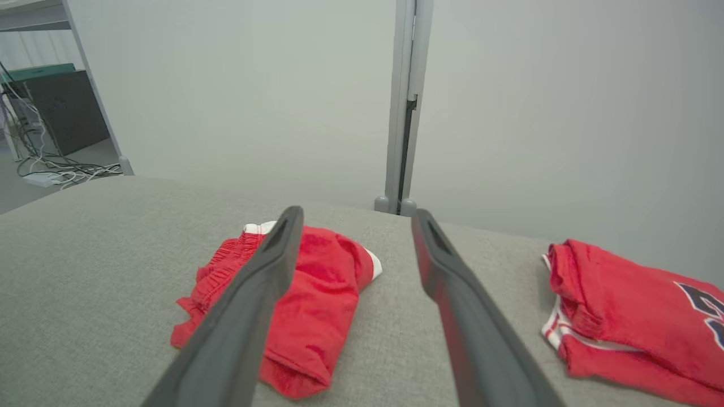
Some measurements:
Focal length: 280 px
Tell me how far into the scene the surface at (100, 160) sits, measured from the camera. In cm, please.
150.7
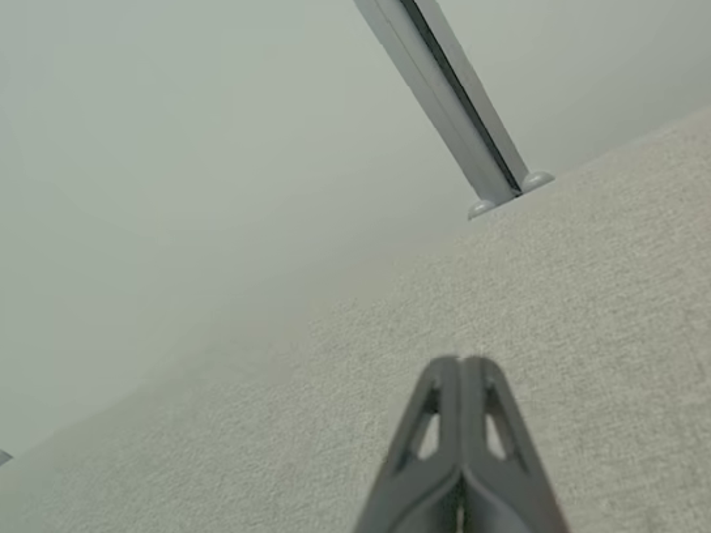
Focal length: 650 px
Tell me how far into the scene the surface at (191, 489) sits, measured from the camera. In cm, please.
35.8
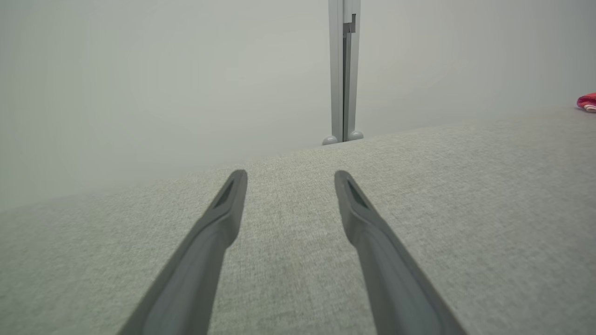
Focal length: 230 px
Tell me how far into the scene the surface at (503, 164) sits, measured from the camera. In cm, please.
20.0
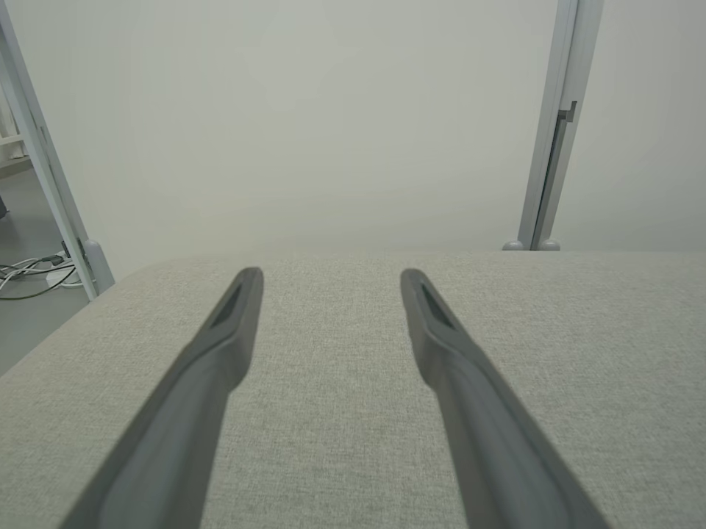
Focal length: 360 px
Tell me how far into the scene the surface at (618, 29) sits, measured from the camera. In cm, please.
54.3
